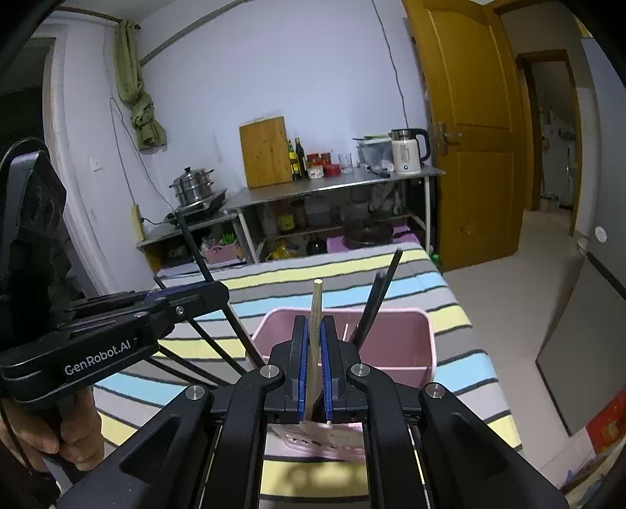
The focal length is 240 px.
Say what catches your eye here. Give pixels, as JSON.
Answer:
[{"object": "pale wooden chopstick", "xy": [316, 305]}]

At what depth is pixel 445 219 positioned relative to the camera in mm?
1303

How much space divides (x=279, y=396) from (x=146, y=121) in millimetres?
1906

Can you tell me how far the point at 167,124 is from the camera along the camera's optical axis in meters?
1.308

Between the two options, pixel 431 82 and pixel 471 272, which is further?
pixel 471 272

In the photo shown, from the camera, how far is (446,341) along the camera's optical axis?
29.3 centimetres

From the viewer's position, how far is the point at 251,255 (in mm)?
1334

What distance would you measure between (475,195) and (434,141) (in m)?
0.453

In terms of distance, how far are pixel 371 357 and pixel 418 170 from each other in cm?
114.7

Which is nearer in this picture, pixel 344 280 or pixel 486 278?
pixel 344 280

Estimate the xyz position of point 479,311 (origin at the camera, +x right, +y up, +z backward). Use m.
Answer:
(0.982, -0.288, -1.135)

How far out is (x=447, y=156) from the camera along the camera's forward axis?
111.0 cm

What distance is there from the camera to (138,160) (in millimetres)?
1246

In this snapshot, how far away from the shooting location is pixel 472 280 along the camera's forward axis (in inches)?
53.39

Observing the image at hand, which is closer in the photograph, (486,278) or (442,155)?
(442,155)

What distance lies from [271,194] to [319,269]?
2.755 feet

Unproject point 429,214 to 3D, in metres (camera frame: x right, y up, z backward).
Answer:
(0.655, 0.262, -1.200)

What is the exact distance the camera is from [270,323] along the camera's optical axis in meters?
0.221
